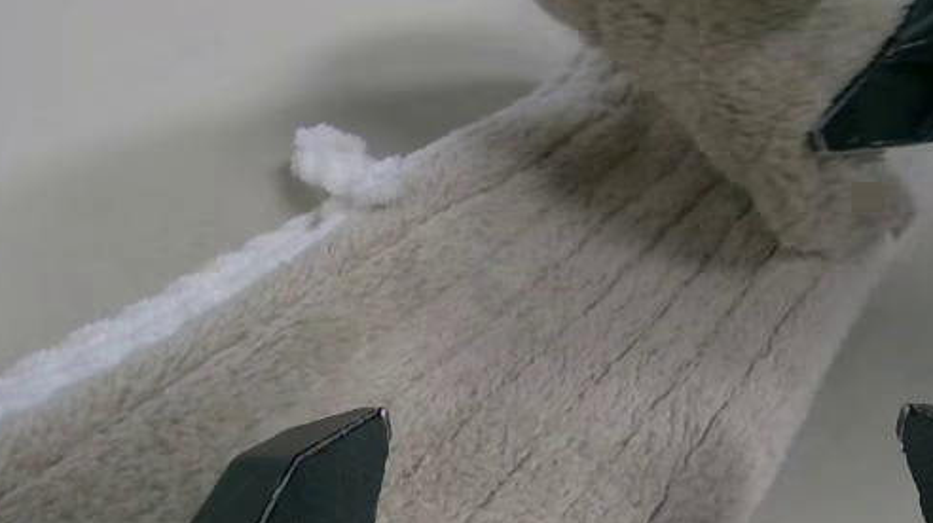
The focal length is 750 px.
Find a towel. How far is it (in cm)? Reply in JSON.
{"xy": [539, 480], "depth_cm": 11.8}
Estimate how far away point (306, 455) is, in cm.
7.6
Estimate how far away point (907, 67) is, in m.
0.127
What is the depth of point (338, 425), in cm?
8.8
